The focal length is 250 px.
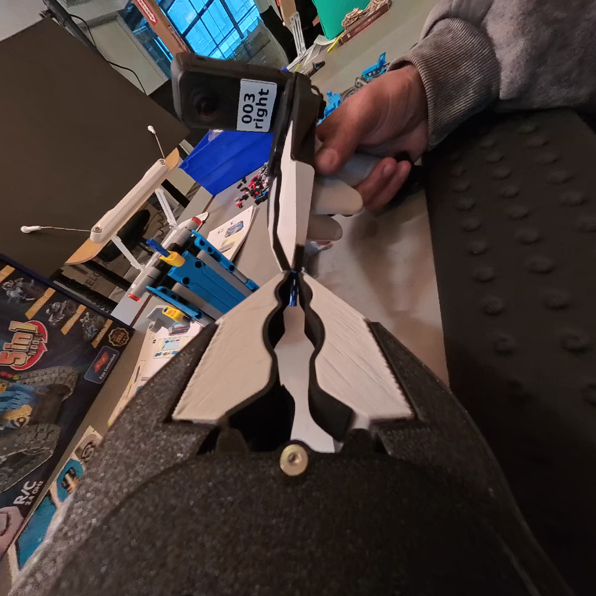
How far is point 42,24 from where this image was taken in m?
0.460

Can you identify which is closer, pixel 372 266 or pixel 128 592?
pixel 128 592

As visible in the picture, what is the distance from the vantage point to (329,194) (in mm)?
169

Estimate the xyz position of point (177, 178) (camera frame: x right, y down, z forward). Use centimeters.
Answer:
(-210.5, -208.3, 435.3)

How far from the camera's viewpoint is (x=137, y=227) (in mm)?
2339

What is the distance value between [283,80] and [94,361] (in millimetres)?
441

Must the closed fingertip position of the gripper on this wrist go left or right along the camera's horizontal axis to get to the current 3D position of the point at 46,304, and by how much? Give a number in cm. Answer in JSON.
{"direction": "left", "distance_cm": 34.5}

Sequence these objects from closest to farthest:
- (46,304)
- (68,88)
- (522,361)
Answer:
(522,361)
(46,304)
(68,88)

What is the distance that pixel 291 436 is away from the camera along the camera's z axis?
0.173 m

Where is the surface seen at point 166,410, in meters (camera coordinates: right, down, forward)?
(-0.034, 0.029, 0.065)

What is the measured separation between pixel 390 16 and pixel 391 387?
1125 mm

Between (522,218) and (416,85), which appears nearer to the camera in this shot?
(522,218)

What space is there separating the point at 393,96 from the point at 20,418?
517 millimetres

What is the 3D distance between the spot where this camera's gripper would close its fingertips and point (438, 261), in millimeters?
102

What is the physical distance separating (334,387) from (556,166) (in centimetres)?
20.4

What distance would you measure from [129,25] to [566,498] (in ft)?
22.943

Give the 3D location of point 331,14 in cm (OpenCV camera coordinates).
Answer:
(14.2, -119.0, 104.8)

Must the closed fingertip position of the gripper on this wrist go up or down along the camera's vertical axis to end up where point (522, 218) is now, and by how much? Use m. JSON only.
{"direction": "up", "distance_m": 0.033}

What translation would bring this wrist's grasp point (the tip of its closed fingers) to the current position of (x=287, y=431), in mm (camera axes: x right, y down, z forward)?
(-8, 109, 24)

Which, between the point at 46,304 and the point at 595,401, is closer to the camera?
the point at 595,401

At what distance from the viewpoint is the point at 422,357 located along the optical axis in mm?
156

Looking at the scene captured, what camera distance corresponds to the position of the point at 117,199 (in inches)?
18.04

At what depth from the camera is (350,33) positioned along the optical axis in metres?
0.901

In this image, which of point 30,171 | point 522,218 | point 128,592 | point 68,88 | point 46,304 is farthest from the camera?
point 68,88

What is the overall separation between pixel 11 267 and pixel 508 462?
1.675ft

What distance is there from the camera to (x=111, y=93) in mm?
496

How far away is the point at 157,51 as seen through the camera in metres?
4.628
